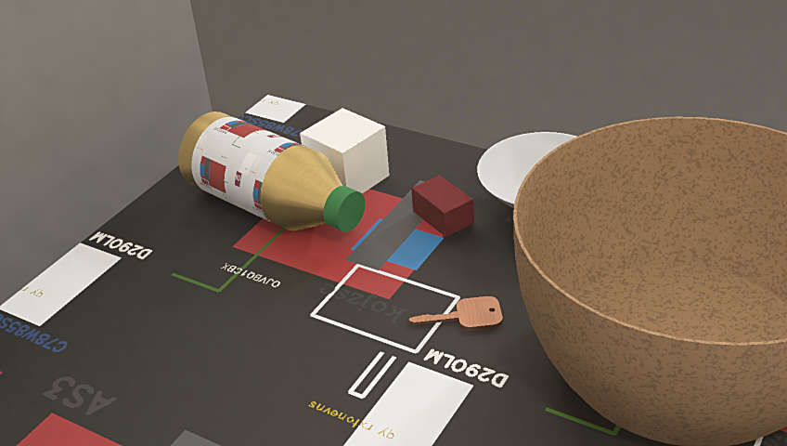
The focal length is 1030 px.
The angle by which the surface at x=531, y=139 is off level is 53 deg.
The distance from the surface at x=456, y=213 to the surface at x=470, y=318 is 97 mm.
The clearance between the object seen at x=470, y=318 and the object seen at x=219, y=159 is 88 mm.
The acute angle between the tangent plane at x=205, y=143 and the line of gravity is 51 deg.
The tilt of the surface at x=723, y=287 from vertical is 90 deg.
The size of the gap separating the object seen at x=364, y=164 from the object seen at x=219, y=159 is 7 mm.
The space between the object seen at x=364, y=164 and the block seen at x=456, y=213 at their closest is 46 mm.
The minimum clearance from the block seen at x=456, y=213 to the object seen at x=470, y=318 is 72 mm.
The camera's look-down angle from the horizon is 37 deg.
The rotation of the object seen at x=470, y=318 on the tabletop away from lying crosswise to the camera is 5 deg.
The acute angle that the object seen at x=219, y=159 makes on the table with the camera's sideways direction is 39 deg.
